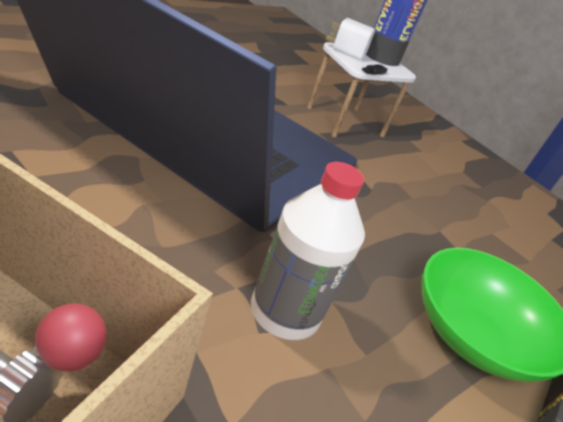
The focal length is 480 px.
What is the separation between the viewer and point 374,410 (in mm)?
402

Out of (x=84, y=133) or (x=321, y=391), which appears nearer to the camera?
(x=321, y=391)

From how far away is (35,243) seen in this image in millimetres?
356

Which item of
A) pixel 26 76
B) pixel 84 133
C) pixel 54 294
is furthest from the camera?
pixel 26 76

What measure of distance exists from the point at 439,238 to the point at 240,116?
34.0cm

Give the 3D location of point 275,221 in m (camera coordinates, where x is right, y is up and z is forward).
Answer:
(-0.006, -0.012, 0.544)

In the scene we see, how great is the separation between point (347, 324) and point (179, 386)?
187mm

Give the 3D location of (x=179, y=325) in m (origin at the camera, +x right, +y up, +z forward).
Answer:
(-0.057, -0.064, 0.270)

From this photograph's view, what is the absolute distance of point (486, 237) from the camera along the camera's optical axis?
0.656 metres

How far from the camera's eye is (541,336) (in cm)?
50.2

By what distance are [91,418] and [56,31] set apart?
17.55 inches

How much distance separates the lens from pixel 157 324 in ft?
1.068

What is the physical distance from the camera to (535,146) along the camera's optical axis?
257.4cm

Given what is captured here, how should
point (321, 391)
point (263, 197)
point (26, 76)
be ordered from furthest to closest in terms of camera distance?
point (26, 76)
point (263, 197)
point (321, 391)

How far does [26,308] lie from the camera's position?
38.3 cm

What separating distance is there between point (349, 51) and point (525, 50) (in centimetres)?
220.8

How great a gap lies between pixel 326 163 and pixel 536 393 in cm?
36.5

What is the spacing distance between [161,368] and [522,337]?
0.398m

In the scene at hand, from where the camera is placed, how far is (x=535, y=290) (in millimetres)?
525

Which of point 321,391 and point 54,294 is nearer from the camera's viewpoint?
point 54,294

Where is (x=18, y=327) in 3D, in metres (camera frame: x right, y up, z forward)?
(-0.200, -0.089, 0.369)

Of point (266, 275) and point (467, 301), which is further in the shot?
point (467, 301)

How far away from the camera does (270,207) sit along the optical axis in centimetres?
55.5
